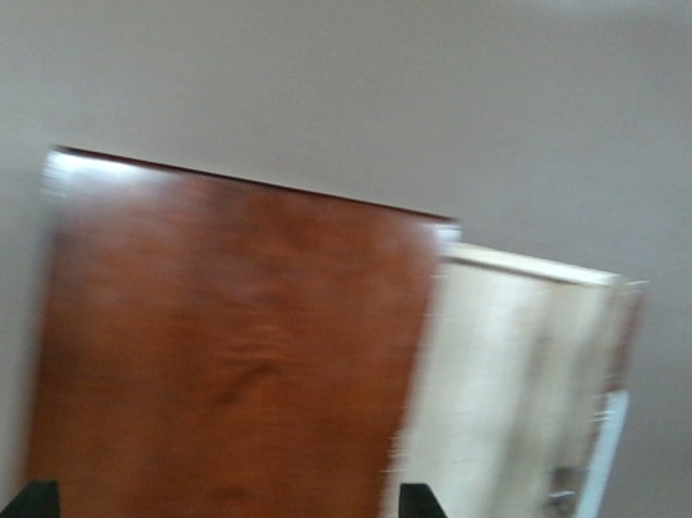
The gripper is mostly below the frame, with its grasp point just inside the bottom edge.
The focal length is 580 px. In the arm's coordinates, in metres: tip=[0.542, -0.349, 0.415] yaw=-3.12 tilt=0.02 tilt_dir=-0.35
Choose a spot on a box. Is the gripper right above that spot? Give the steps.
Box: at (231, 378)
Spot straight below the gripper: (257, 364)
Gap right in the image ~ -0.017 m
Gap up in the image ~ -0.010 m
Image right, in the arm's axes = (cos(yaw), sin(yaw)) = (cos(-3.12), sin(-3.12)) = (-1.000, -0.022)
Image up, in the arm's axes = (-sin(yaw), cos(yaw)) = (0.022, -1.000)
Move = gap right * image right + gap up * image up = -0.017 * (-1.000, -0.022) + (-0.010) * (0.022, -1.000) = (0.017, 0.010) m
New position = tip + move = (0.542, -0.349) + (0.017, 0.010) = (0.559, -0.339) m
Length of the move = sqrt(0.017**2 + 0.010**2) = 0.01972 m
Lined up (within 0.02 m)? 0.01972 < 0.02, so yes
